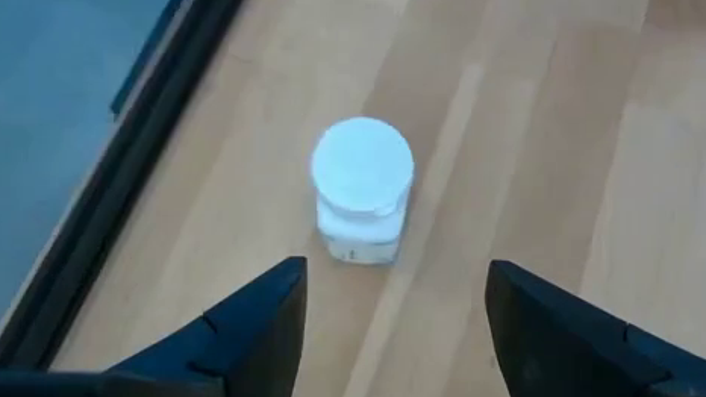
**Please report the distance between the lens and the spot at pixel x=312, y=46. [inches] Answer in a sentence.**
Relative to the camera, the spot at pixel x=312, y=46 sits at a depth of 12.0 inches.

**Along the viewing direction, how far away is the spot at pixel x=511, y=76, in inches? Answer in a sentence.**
The distance between the camera and the spot at pixel x=511, y=76 comes out to 11.5 inches.

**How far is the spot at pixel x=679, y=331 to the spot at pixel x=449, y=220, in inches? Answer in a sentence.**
Going straight from the spot at pixel x=679, y=331 to the spot at pixel x=449, y=220 covers 5.0 inches.

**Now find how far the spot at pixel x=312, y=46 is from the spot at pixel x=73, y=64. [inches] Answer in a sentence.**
The segment joining the spot at pixel x=73, y=64 and the spot at pixel x=312, y=46 has a length of 47.7 inches.

